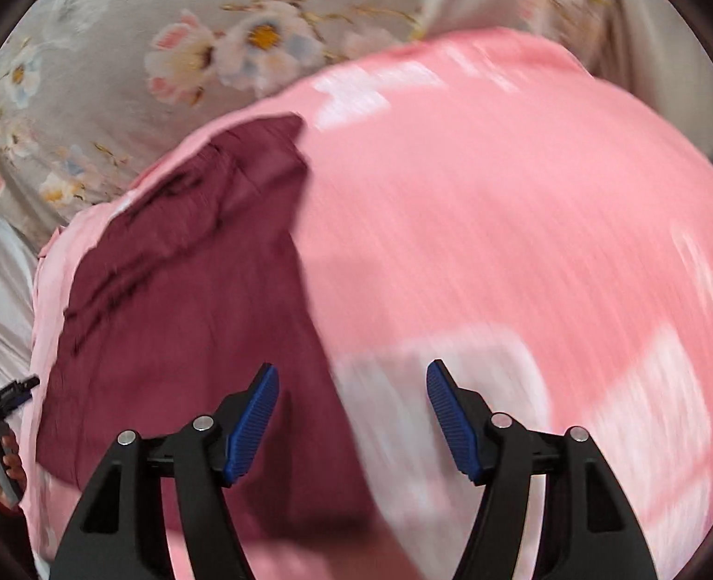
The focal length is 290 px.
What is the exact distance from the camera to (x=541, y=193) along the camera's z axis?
0.577 ft

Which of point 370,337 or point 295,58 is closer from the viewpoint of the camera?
point 370,337

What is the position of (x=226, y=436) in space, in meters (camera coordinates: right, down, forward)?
(-0.037, 0.042, 0.068)

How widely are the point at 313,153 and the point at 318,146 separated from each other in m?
0.01

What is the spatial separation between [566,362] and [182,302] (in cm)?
26.4

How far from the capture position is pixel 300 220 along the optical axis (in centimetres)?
23.6

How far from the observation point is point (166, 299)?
0.21 metres

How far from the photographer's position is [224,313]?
180 mm

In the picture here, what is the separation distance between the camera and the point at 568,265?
0.455ft

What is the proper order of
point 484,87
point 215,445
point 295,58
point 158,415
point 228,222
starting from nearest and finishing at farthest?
point 215,445 → point 158,415 → point 228,222 → point 484,87 → point 295,58

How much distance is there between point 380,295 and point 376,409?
6.7 cm

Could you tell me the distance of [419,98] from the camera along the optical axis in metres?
0.32

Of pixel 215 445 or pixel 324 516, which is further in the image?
pixel 324 516

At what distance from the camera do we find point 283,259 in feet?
0.62

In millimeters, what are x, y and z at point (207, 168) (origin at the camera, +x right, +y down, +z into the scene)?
(-228, -188, 369)

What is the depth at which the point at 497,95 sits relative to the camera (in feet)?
0.94

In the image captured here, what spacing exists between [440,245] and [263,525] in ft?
0.63

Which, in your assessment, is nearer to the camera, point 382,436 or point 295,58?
point 382,436

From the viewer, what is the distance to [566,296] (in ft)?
0.42

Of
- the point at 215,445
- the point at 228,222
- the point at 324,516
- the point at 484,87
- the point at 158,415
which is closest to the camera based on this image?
the point at 215,445

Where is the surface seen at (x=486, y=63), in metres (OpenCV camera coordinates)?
(0.258, -0.443, 0.384)

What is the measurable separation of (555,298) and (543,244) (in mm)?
40

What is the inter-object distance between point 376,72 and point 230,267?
482 millimetres
